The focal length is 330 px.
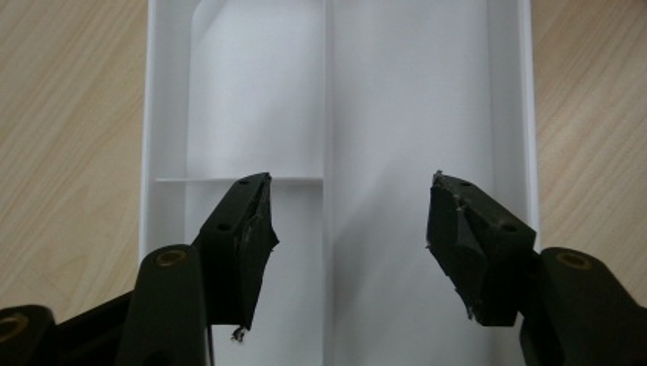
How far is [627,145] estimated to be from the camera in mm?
146

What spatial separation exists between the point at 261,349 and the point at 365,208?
0.287 ft

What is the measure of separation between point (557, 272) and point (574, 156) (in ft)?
0.367

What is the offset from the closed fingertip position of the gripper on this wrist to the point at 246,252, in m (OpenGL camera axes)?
(-0.028, -0.009, 0.036)

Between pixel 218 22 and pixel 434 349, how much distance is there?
7.81 inches

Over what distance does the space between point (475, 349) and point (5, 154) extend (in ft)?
0.884

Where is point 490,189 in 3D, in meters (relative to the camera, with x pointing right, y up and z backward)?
(0.079, -0.003, -0.156)

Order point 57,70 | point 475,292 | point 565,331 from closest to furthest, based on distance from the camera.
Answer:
point 565,331
point 475,292
point 57,70

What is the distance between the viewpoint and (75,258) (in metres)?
0.178

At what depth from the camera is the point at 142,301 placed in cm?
5.9

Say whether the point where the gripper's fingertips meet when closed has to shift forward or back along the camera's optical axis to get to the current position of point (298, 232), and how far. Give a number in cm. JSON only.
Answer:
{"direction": "forward", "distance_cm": 5.3}

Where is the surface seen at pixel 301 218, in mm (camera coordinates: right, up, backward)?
(-11, -18, -167)

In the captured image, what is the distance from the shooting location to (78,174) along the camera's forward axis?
180 mm

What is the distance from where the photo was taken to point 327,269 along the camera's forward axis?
0.536 ft

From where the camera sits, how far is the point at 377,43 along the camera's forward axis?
0.166m

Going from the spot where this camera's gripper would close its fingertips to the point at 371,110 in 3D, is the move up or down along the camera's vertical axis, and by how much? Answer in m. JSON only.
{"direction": "up", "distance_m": 0.044}

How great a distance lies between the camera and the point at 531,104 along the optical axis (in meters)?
0.143

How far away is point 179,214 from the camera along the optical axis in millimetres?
172

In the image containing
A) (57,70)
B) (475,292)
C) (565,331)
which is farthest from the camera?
(57,70)

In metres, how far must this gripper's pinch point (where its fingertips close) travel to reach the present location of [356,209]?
0.052

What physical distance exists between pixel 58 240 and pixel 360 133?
6.84 inches

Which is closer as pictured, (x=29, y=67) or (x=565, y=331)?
(x=565, y=331)

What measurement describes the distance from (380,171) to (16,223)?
0.665 ft

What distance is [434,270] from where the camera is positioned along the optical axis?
15.8cm

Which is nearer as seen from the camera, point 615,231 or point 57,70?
point 615,231

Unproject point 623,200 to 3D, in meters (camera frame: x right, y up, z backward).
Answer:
(0.133, -0.008, -0.146)
